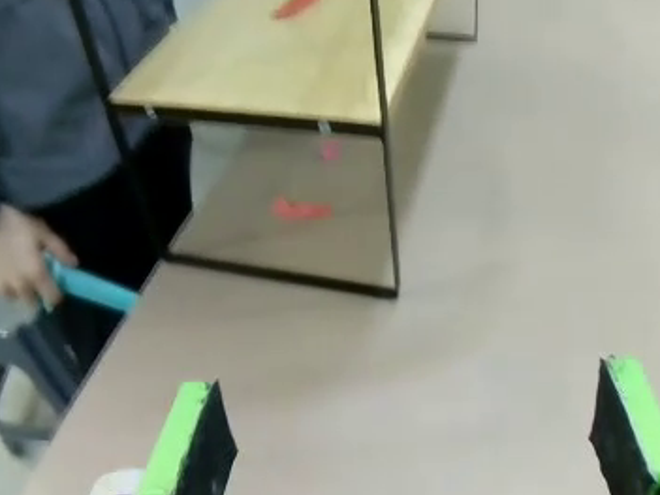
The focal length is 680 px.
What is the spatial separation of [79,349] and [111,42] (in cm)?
45.0

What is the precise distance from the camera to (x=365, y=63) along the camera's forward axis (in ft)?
1.475

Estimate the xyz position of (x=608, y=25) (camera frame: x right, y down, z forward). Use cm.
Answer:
(34.7, -27.3, 77.2)

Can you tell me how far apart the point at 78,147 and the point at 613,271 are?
1.794ft

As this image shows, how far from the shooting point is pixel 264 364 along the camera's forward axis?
0.487m

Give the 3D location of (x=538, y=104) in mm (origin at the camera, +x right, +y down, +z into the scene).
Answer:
(214, -145, 668)

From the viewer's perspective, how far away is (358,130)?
409mm

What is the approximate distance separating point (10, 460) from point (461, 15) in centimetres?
133.9

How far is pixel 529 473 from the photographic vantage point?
0.402m

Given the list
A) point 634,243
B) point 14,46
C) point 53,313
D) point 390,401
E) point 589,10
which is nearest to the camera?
point 390,401

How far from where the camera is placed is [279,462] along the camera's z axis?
43.1 centimetres

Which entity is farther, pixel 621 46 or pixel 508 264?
pixel 621 46

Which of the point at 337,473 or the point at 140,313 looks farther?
the point at 140,313

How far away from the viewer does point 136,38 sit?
733 millimetres

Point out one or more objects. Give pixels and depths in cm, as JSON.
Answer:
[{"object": "shelf", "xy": [303, 23], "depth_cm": 50.0}]

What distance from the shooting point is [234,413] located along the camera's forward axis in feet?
1.513

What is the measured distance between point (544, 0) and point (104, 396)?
0.716 metres

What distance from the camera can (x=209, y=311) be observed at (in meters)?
0.529
